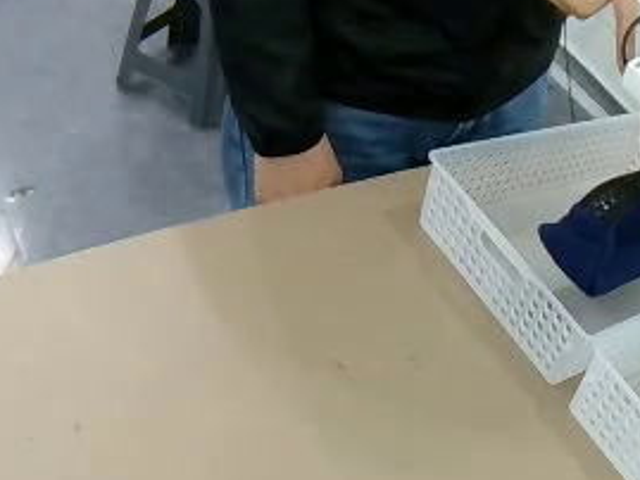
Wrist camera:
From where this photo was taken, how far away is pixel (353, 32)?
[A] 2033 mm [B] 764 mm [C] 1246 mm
B

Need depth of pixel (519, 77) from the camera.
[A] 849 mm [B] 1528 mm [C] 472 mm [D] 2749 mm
A

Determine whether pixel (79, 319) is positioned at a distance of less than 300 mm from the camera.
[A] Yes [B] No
B

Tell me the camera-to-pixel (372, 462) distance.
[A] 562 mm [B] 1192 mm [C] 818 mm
A

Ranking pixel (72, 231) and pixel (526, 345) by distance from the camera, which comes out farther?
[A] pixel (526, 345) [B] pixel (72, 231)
B

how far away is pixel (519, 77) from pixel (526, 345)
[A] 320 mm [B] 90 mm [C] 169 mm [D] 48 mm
A

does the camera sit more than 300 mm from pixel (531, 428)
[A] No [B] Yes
B

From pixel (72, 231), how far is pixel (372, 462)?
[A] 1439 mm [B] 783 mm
A

